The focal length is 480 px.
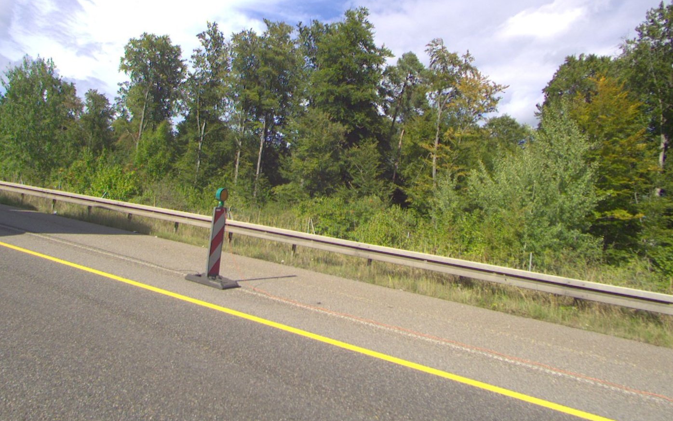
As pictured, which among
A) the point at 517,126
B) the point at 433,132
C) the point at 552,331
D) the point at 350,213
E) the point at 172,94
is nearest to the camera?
the point at 552,331

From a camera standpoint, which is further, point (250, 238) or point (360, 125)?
point (360, 125)

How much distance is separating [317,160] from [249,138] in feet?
96.1

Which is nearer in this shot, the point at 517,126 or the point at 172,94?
the point at 517,126

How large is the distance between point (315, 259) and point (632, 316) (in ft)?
21.1

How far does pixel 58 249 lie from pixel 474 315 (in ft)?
24.8

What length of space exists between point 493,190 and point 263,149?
5395 cm

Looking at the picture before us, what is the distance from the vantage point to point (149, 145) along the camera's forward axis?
42.3 meters

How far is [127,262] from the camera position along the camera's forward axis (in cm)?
815

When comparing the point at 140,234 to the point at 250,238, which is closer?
the point at 140,234

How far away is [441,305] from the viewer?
848cm

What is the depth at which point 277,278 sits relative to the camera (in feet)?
28.8

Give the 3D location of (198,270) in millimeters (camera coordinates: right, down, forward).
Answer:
(-2500, 1038, 8419)

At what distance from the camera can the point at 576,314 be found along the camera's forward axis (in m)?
8.65

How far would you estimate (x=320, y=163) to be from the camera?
44340mm

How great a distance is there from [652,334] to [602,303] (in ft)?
3.65

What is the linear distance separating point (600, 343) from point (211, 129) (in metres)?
68.6

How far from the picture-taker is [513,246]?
19.3 meters

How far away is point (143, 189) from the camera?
28.9 metres

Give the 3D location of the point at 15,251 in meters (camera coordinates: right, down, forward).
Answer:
(-5.49, 0.67, 7.71)

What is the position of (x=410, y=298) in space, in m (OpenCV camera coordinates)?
(1.30, 1.50, 8.69)

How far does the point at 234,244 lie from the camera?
12.0 metres

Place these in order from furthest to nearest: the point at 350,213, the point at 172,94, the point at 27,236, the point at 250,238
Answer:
the point at 172,94 > the point at 350,213 > the point at 250,238 > the point at 27,236
